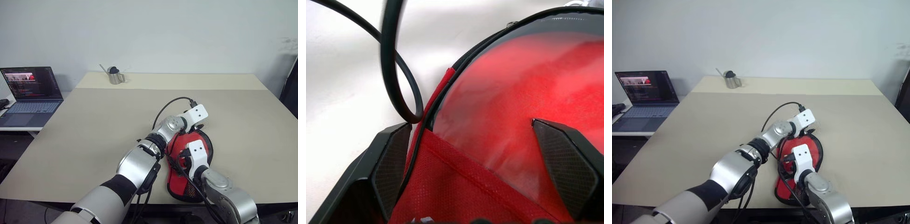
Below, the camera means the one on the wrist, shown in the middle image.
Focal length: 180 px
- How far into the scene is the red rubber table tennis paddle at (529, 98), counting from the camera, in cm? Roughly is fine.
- In camera coordinates, the red rubber table tennis paddle at (529, 98) has a depth of 12 centimeters.
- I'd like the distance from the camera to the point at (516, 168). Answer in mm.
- The point at (516, 168) sits 96 millimeters from the camera.
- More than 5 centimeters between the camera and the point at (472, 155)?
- Yes.
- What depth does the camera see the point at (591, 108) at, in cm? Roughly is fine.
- Measured from the camera, the point at (591, 108) is 11 centimeters away.
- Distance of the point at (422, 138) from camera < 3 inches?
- No.
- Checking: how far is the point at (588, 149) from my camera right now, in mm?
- The point at (588, 149) has a depth from the camera of 66 millimeters.
